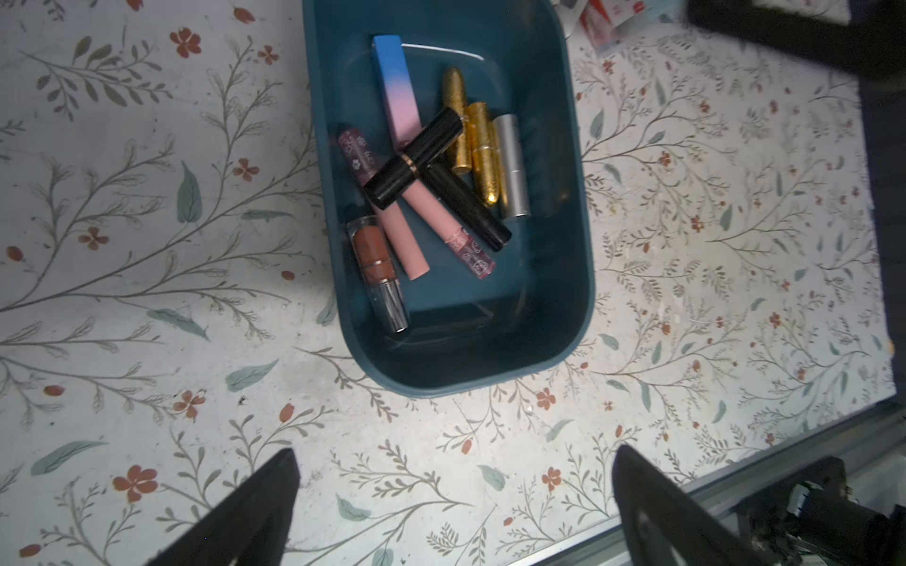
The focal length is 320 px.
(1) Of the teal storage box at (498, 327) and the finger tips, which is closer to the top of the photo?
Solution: the teal storage box at (498, 327)
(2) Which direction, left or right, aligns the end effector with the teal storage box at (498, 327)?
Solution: right
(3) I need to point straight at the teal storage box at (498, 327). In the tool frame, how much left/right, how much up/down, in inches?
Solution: right by 1 inch, then down by 2 inches
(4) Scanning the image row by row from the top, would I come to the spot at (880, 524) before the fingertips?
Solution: no
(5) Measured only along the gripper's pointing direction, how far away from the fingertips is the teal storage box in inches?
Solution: 6 inches
